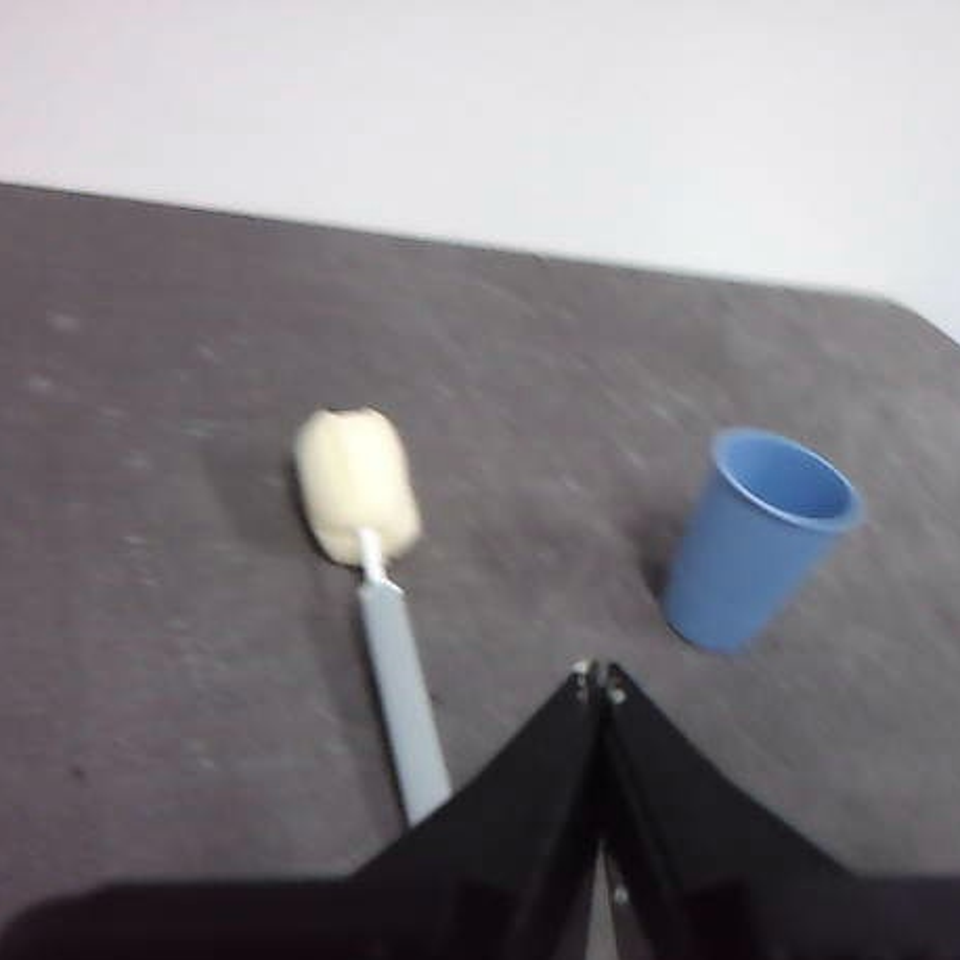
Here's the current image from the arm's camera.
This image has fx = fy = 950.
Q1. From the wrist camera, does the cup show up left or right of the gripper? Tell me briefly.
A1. From what I can see, right.

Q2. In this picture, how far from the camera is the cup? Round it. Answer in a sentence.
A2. I'd say 0.48 m.

